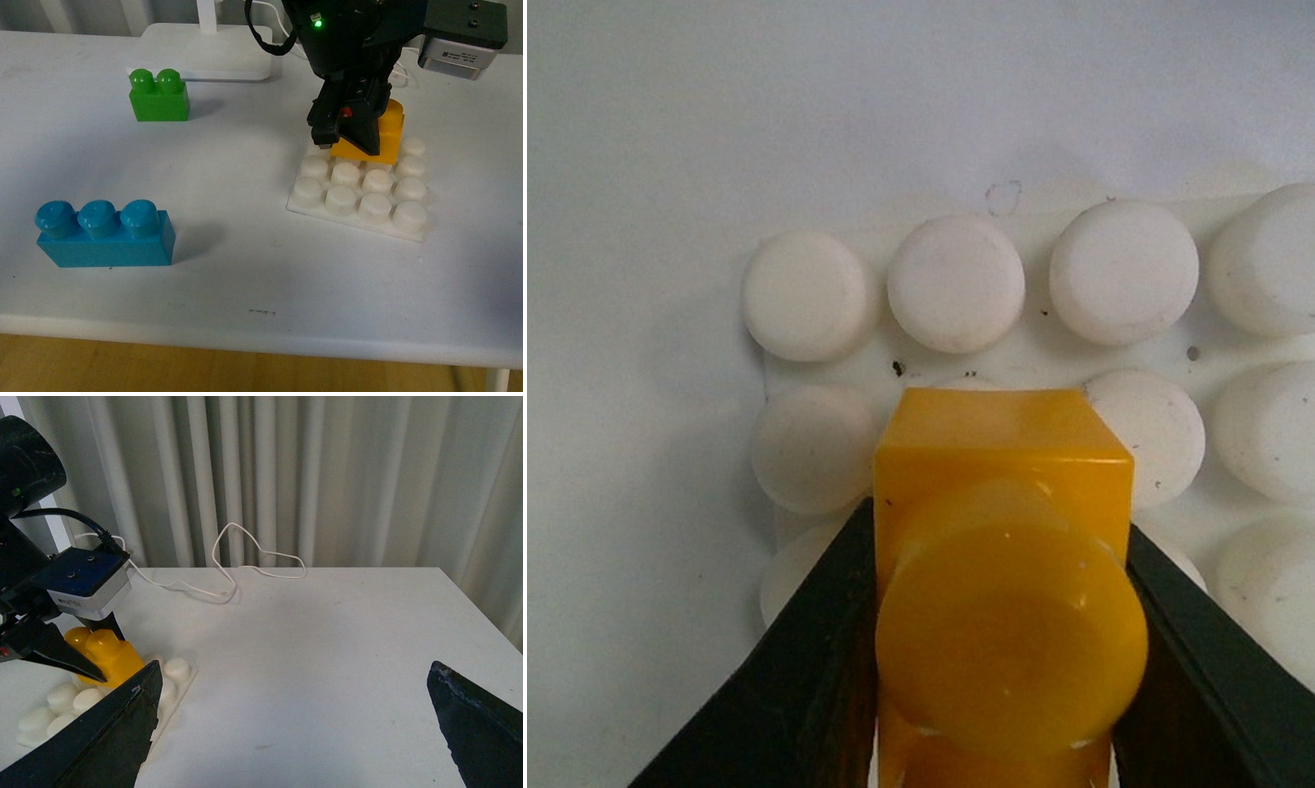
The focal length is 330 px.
Straight-line distance, the yellow block at (106, 649) to point (59, 592): 8.0 cm.
Point (219, 456) lies at a distance from point (87, 588) of about 40.0 cm.
Seen from the camera, point (188, 454) lies at a depth of 54.7 cm.
Taking depth into account, point (24, 575) and point (188, 454) are 39.1 cm apart.
In the real scene, point (356, 688) and point (386, 737) are separated by 6.2 cm, point to point.
The image puts the yellow block at (106, 649) at a depth of 28.1 cm.
Looking at point (87, 588) and point (356, 688), the camera sits closer to point (87, 588).
In this image, the depth of point (386, 737) is roughly 30.0 cm.
